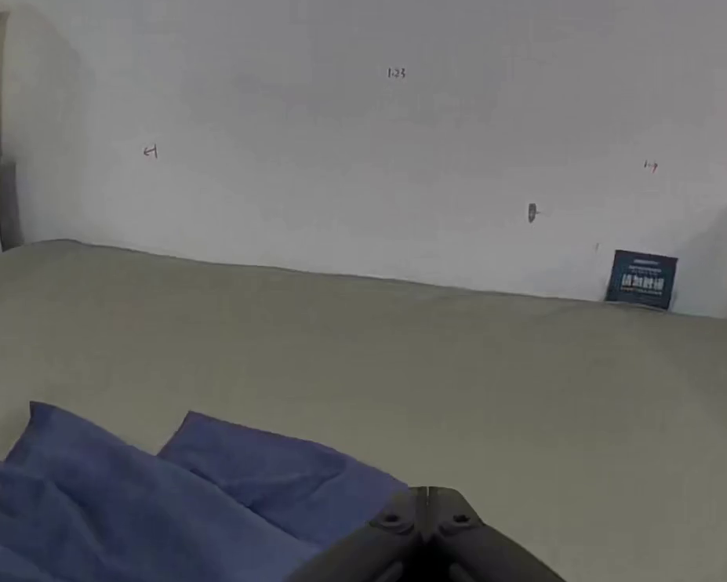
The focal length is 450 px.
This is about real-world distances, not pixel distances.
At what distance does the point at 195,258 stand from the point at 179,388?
673mm

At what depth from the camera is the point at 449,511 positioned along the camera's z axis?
3.63 inches

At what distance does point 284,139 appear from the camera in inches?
39.76

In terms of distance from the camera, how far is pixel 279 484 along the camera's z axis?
0.392m

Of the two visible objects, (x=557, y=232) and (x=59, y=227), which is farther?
(x=59, y=227)

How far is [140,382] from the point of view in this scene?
563 millimetres

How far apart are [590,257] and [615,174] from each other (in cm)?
20.8

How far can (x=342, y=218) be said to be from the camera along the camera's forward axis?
1.047 m

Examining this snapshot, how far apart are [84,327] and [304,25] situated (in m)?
0.780

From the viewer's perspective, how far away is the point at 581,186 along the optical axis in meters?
0.913

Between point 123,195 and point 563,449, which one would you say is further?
point 123,195

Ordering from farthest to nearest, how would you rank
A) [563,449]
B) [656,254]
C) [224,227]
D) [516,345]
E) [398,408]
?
[224,227] → [656,254] → [516,345] → [398,408] → [563,449]

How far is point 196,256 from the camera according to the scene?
1158 millimetres

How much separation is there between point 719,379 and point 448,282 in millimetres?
637

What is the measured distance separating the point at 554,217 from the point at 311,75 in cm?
64.8

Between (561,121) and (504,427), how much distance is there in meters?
0.712

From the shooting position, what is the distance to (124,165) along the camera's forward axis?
1116 mm

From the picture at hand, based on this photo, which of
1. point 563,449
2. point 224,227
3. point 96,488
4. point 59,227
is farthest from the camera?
point 59,227

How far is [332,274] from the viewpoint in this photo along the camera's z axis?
105.3cm

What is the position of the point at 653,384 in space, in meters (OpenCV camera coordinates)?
(0.440, 0.146, 0.574)

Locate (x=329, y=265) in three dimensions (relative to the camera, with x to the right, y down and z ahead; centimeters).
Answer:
(-8.3, -6.2, 109.2)

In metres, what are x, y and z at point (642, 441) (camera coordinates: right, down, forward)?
(0.339, 0.190, 0.456)

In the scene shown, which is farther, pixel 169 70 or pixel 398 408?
pixel 169 70
